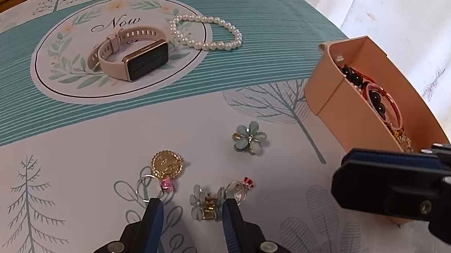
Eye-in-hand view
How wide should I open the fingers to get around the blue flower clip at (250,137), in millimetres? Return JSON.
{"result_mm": 24}

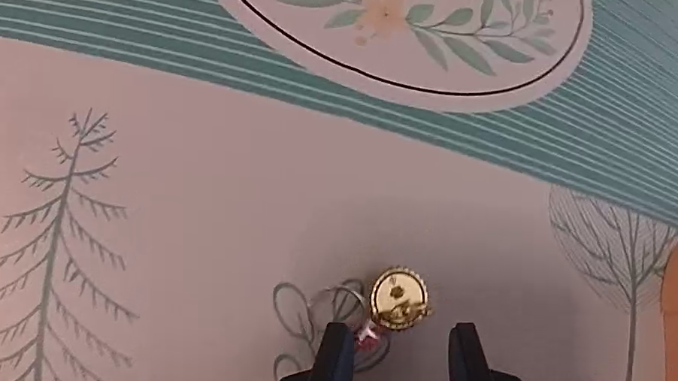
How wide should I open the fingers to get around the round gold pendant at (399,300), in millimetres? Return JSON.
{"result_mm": 19}

